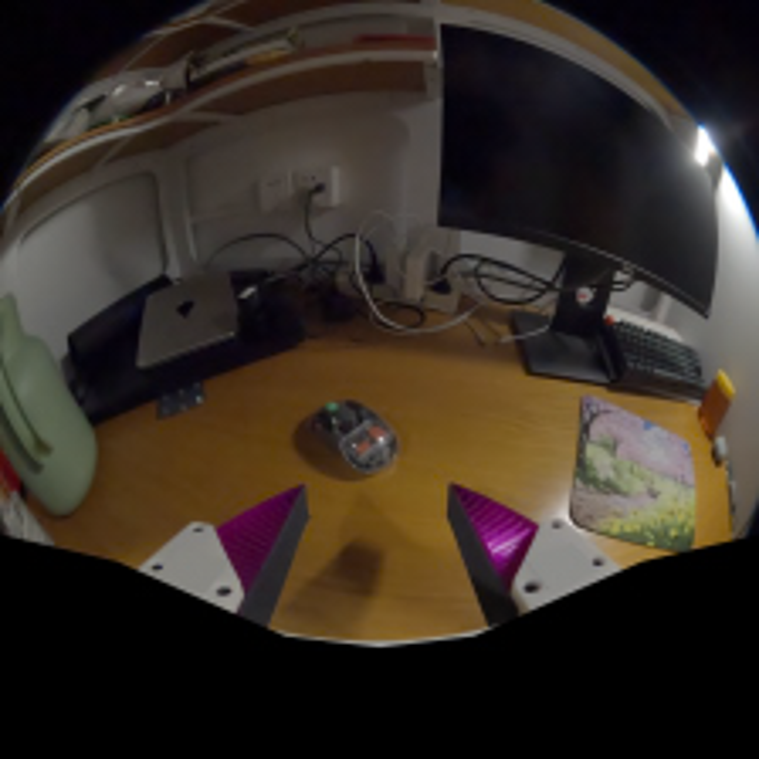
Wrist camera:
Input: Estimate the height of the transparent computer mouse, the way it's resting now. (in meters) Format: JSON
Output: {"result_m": 0.031}
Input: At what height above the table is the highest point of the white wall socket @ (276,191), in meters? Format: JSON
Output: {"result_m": 0.248}
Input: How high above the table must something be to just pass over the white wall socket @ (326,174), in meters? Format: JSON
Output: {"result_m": 0.250}
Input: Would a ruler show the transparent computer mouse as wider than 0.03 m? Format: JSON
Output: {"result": true}
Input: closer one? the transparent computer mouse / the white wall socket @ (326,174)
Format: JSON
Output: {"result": "transparent computer mouse"}
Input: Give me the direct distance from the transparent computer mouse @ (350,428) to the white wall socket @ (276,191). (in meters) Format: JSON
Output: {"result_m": 0.521}
